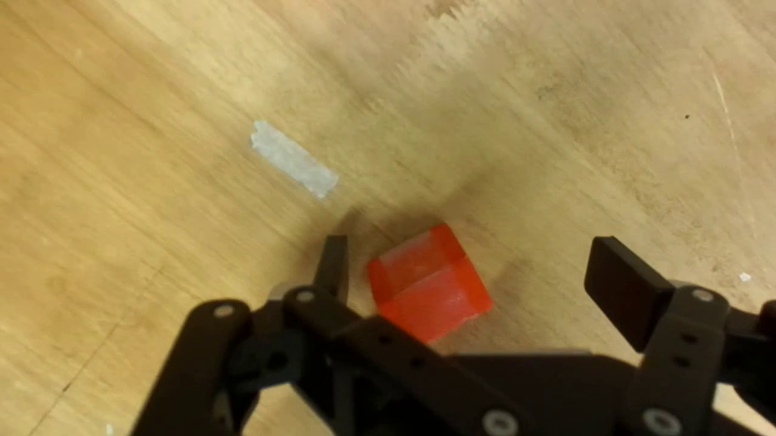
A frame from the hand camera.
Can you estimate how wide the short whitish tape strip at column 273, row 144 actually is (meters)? about 0.013m
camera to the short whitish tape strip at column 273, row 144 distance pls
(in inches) about 7.4in
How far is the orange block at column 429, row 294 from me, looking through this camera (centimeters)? about 16.2cm
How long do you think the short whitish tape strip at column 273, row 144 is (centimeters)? about 3.9cm
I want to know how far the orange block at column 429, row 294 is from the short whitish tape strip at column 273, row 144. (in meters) about 0.090m
